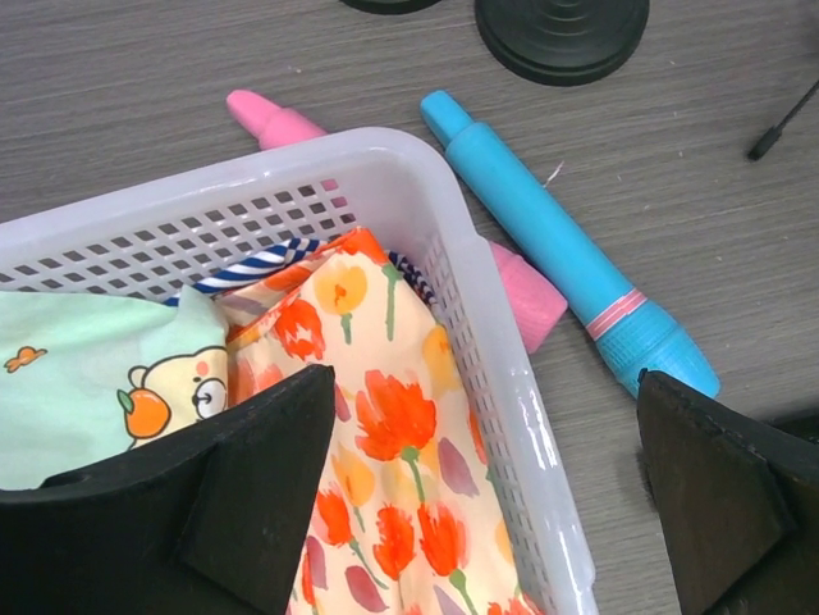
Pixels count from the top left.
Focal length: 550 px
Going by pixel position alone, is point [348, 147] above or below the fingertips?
Above.

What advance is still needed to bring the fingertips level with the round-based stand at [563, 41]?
26.2 cm.

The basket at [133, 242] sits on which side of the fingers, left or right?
Left.

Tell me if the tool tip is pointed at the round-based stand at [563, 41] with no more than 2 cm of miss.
No.

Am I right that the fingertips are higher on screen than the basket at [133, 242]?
No.

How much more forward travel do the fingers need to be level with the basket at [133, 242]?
9.5 cm.

